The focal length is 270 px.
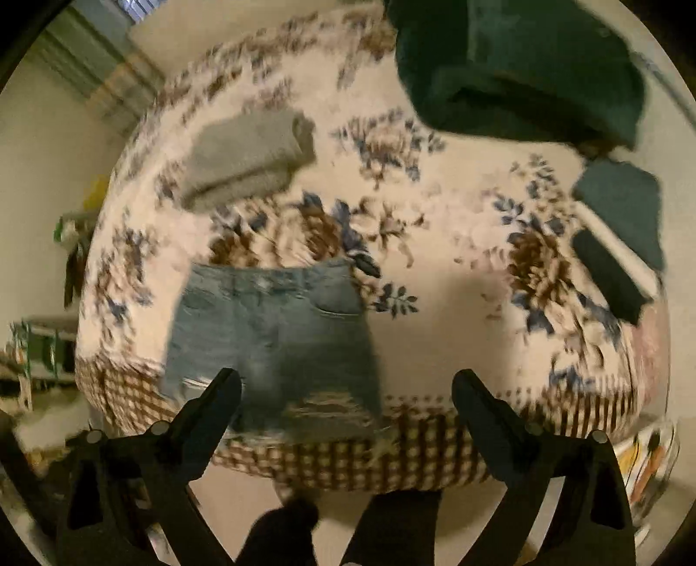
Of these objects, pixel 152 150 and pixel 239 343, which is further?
pixel 152 150

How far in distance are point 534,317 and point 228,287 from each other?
57.6 cm

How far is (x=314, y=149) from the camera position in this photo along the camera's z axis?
1.797 ft

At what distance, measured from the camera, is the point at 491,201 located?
0.435 m

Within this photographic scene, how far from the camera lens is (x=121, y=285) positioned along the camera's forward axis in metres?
0.616

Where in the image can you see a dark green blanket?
(518,65)

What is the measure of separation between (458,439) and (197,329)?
0.533 metres

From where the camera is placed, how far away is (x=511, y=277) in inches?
15.73

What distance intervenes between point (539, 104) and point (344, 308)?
59.0cm

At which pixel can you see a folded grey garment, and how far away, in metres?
[248, 161], 0.478 metres

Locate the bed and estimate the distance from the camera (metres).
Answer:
(457, 283), 0.419 metres

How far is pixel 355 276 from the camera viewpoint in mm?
460

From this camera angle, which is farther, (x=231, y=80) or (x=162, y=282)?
(x=231, y=80)

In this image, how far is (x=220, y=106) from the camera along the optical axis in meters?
0.689

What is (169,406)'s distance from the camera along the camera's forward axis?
481 mm

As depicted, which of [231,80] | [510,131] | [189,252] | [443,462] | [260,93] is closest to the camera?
[443,462]

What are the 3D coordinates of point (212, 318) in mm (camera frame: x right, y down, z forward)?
(-274, 44, 499)

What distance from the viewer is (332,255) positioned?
18.86 inches

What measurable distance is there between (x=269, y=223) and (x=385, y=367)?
1.179 ft

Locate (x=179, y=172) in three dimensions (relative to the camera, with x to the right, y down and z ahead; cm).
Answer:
(-51.9, -38.2, 64.9)
